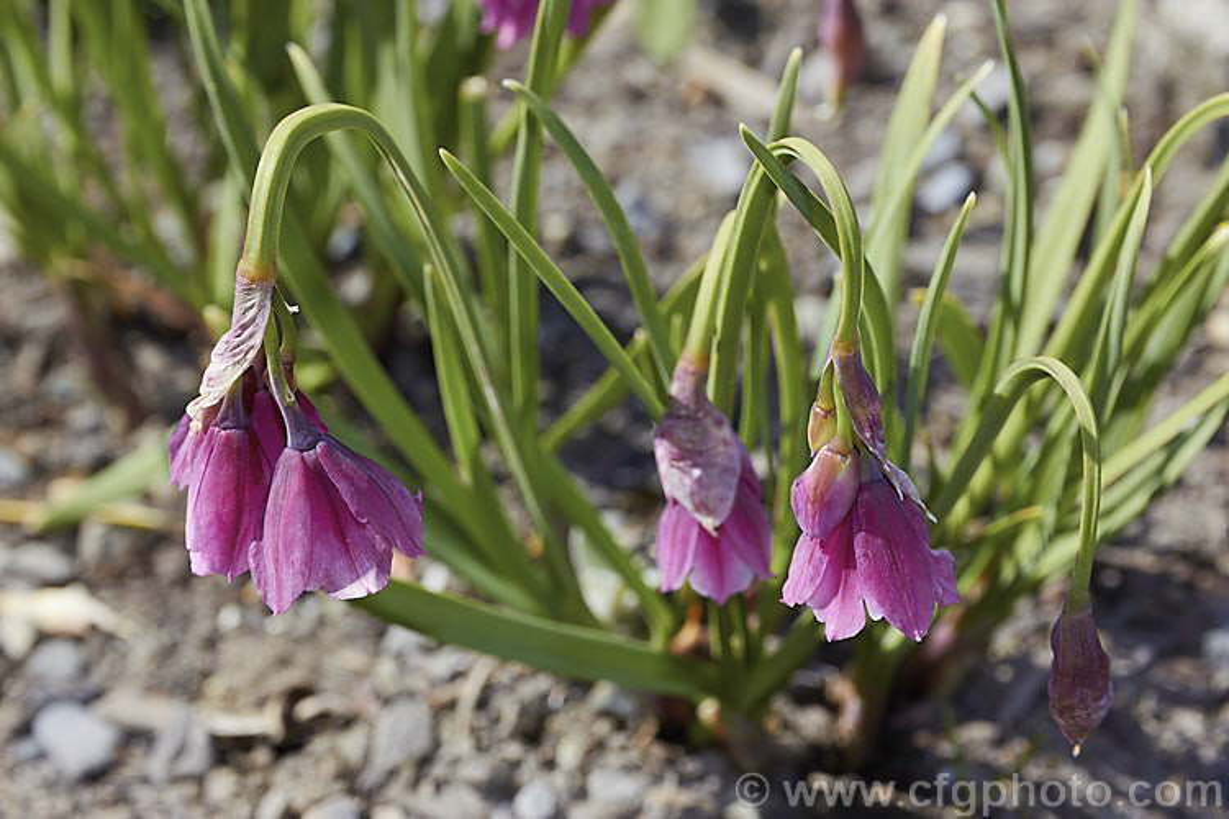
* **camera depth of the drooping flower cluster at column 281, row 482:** 20 cm.
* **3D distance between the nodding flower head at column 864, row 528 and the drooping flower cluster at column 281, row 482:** 6 cm.
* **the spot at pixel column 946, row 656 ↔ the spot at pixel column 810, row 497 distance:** 10 cm.
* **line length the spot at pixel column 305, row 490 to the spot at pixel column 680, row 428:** 4 cm.
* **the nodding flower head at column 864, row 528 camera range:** 20 cm.
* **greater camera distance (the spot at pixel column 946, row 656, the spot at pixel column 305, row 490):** The spot at pixel column 946, row 656.
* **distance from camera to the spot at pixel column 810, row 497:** 20 cm.
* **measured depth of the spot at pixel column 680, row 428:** 21 cm.
